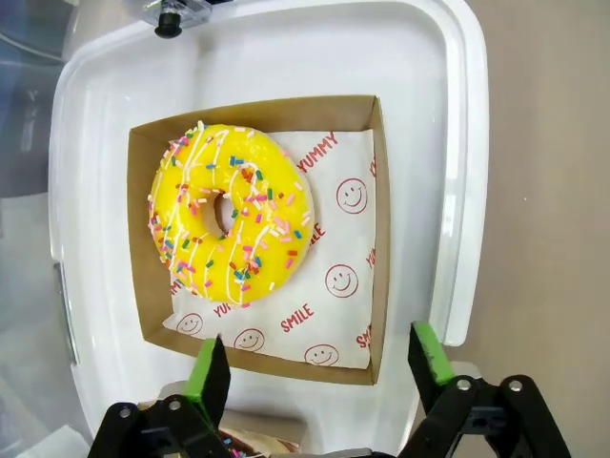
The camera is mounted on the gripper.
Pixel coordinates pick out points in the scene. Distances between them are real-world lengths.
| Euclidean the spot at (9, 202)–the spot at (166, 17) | 18.5 cm. |
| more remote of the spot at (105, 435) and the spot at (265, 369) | The spot at (265, 369). |
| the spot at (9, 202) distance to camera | 19.4 cm. |
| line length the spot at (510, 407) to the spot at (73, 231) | 30.6 cm. |
